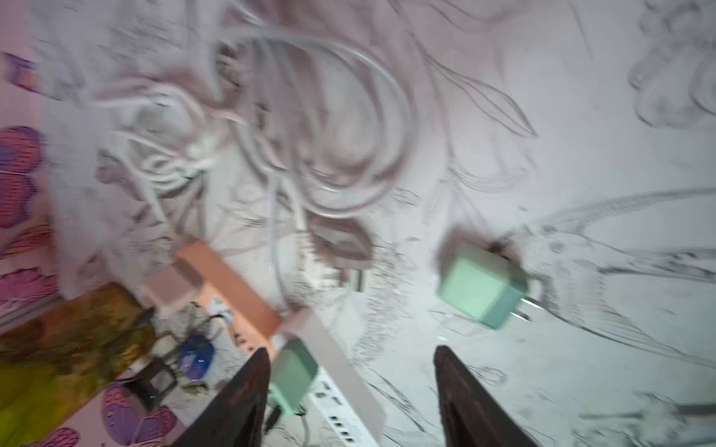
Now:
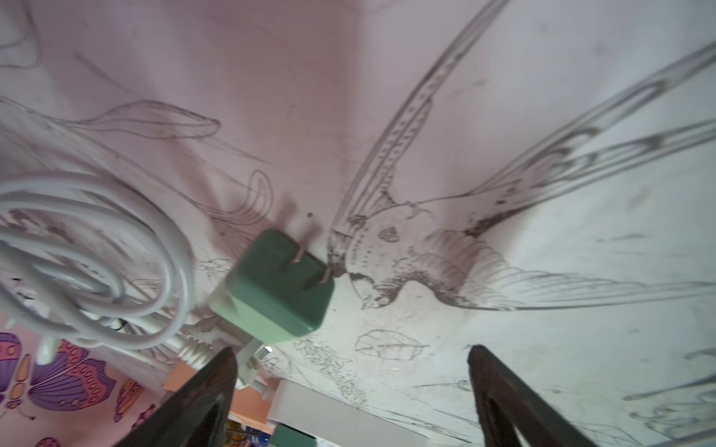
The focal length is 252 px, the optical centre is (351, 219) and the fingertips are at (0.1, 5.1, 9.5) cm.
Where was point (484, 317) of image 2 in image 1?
[555, 324]
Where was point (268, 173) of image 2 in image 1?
[528, 174]
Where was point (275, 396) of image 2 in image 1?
[299, 317]
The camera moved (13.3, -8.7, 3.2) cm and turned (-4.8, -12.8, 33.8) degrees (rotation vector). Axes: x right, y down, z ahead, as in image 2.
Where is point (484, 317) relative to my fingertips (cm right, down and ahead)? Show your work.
Match in image 1: (555, 324)
Lens distortion: small
Without the rotation = (555, 324) rotated by (4.8, 12.8, -33.8) degrees = (693, 144)
Shift in x = 693 − 484 = 209 px
Pixels from centre = 693 − 351 = 342 px
Depth = (focal length × move right − pixels from centre × move ahead) ÷ shift = (252 × 13.3 − 342 × 3.2) ÷ 209 = (3351.6 − 1094.4) ÷ 209 = 2257.2 ÷ 209 = 10.8 cm
Right of the camera ≈ 5.7 cm
Down from the camera ≈ 4.0 cm
From the fingertips = (right, down, depth) − fingertips = (5.7, 4.0, 10.8) − (0.1, 5.1, 9.5) = (5.6, -1.1, 1.3) cm
Between the fingers? no
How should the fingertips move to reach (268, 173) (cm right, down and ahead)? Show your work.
Match in image 1: (528, 174)
Lens distortion: small
Without the rotation = (528, 174) rotated by (4.8, 12.8, -33.8) degrees = (555, 10)
Shift in x = 555 − 268 = 287 px
Pixels from centre = 555 − 351 = 204 px
Depth = (focal length × move right − pixels from centre × move ahead) ÷ shift = (252 × 13.3 − 204 × 3.2) ÷ 287 = (3351.6 − 652.8) ÷ 287 = 2698.8 ÷ 287 = 9.4 cm
Right of the camera = (x − centre x) × depth ÷ focal length = (268 − 351) × 9.4 ÷ 252 = -3.1 cm
Down from the camera = (y − centre y) × depth ÷ focal length = (173 − 219) × 9.4 ÷ 252 = -1.7 cm
From the fingertips = (right, down, depth) − fingertips = (-3.1, -1.7, 9.4) − (0.1, 5.1, 9.5) = (-3.2, -6.8, -0.1) cm
Between the fingers? no
